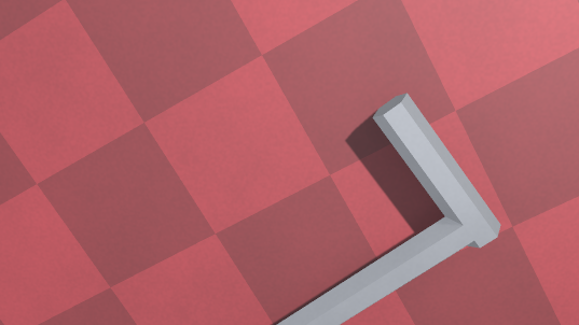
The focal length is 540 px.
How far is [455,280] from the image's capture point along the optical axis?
115 mm

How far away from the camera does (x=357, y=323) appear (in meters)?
0.120

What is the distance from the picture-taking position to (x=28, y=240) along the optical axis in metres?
0.118

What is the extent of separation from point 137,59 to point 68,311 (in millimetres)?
60

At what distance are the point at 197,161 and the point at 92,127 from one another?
2.2cm

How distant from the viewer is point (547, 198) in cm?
10.9

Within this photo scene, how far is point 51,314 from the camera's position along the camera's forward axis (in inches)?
4.85

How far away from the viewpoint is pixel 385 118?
10.0 centimetres

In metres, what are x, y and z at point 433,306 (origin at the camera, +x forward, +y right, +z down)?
(0.117, 0.031, 0.031)

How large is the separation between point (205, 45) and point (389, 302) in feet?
0.218

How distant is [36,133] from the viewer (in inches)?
4.38

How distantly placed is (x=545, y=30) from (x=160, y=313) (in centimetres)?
9.8

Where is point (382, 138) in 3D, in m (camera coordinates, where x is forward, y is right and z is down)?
(0.108, 0.018, -0.005)

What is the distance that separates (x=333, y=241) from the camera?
11.4cm

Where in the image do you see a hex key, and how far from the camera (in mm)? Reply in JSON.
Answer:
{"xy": [410, 255], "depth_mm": 108}
